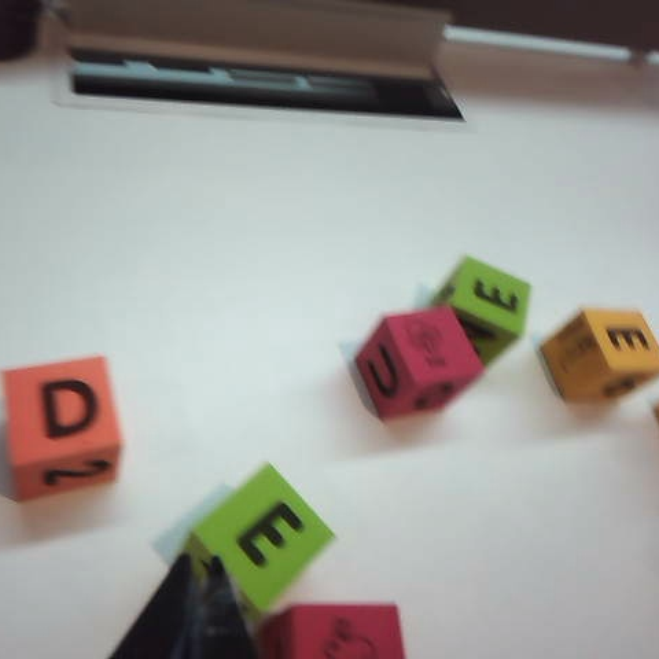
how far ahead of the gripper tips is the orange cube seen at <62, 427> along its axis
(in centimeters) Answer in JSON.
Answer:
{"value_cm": 17.0}
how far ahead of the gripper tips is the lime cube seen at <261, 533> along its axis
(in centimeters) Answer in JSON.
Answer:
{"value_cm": 14.2}
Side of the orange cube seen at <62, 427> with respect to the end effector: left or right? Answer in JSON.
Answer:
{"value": "left"}
